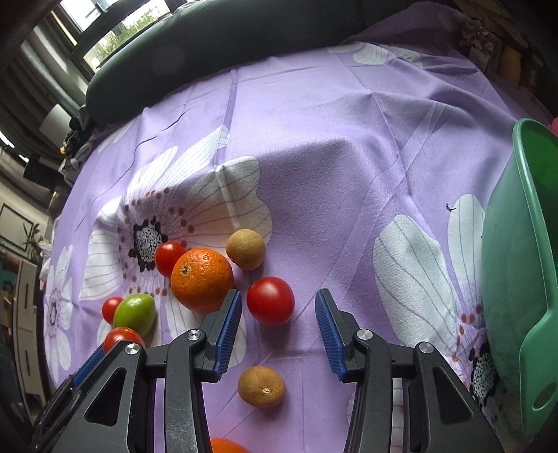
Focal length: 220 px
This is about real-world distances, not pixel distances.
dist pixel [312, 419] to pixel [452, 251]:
13.9 cm.
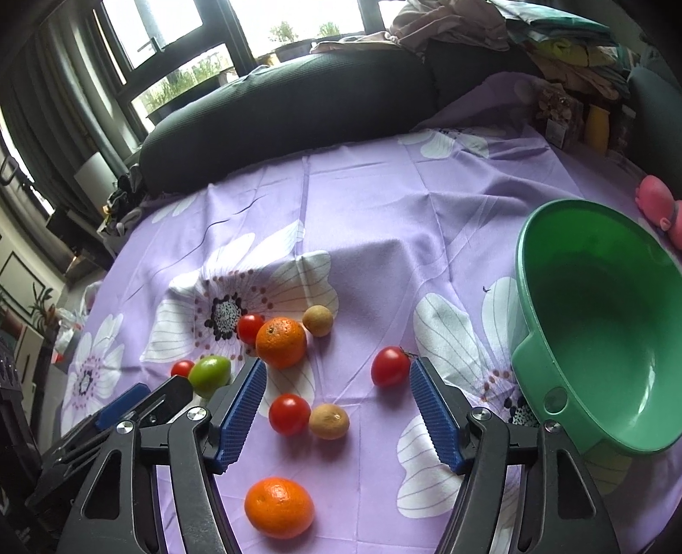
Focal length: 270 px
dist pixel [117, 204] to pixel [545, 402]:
85.8 cm.
